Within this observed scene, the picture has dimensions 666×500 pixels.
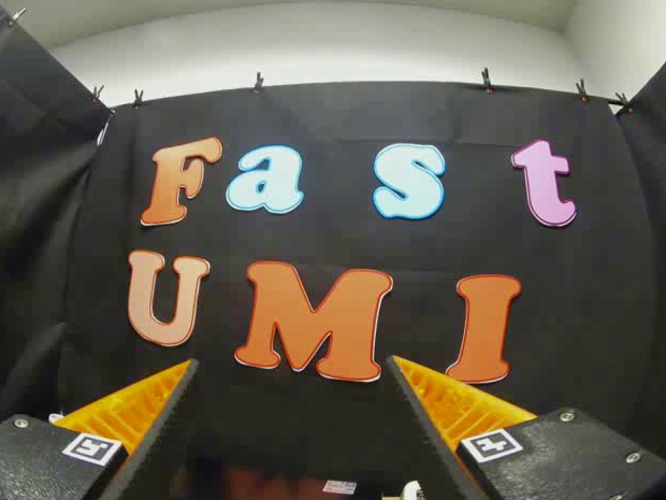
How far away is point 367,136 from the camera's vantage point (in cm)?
93.0

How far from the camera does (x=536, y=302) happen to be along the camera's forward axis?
2.404ft

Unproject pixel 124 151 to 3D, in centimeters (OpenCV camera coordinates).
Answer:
(-74.4, -39.7, 105.2)

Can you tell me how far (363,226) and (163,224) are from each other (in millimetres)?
578

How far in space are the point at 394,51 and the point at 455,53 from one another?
29.0cm

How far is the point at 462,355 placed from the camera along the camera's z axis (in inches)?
28.76

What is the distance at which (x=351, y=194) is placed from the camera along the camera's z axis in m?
0.88

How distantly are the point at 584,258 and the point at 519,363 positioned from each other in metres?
0.34

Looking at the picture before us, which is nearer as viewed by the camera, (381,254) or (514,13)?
(381,254)

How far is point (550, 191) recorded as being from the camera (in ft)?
2.62

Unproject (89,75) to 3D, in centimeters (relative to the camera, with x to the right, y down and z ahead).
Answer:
(-141.0, -115.3, 144.7)

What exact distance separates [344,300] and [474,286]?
0.31 m

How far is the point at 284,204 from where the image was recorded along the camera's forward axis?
0.90 m

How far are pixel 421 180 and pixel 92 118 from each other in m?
1.24

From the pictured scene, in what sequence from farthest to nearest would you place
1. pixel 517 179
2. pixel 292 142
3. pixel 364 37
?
pixel 364 37, pixel 292 142, pixel 517 179

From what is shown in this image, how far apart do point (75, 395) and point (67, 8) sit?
2579 millimetres

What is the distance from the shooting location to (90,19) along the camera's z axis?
1413mm

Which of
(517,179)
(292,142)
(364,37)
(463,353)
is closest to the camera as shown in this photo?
(463,353)

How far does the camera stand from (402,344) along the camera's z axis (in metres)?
0.76

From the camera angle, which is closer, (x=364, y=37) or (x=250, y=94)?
(x=250, y=94)

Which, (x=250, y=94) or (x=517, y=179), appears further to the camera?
(x=250, y=94)

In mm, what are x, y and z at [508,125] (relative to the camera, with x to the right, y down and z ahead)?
(525, -396, 874)

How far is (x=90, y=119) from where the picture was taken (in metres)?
1.04
